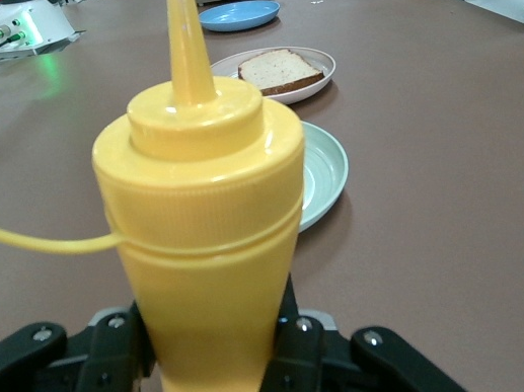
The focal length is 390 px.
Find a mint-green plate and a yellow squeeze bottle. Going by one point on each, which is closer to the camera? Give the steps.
Mint-green plate: pixel (325, 159), depth ≈ 37.7 cm
Yellow squeeze bottle: pixel (200, 164), depth ≈ 9.3 cm
Comparison: 9.3 < 37.7
Closer to the camera: yellow squeeze bottle
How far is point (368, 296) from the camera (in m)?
0.261
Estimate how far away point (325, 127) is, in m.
0.460
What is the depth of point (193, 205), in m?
0.091
